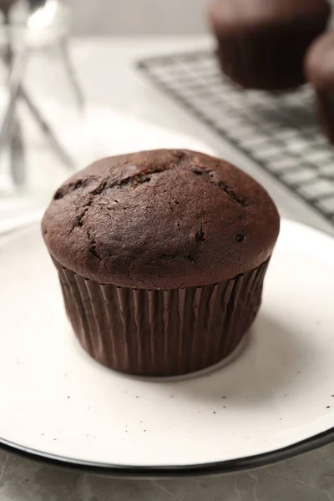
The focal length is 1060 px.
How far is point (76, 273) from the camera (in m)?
0.317
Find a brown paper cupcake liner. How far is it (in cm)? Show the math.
Location: (162, 321)
Edges: (72, 325), (254, 318)
Size in pixels = √((254 - 72)² + (325 - 318)²) = 182 px
True size ≈ 5.6 cm
Depth = focal length × true size / size in pixels = 1060 × 5.6 / 182 = 32.6 cm
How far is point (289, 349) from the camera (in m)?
0.329
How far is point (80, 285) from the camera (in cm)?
32.2
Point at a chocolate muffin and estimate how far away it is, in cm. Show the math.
Location: (160, 258)
Edges: (139, 373), (182, 151)
Size in pixels = √((182 - 139)² + (373 - 151)²) = 226 px
True size ≈ 6.8 cm
Depth = focal length × true size / size in pixels = 1060 × 6.8 / 226 = 31.9 cm
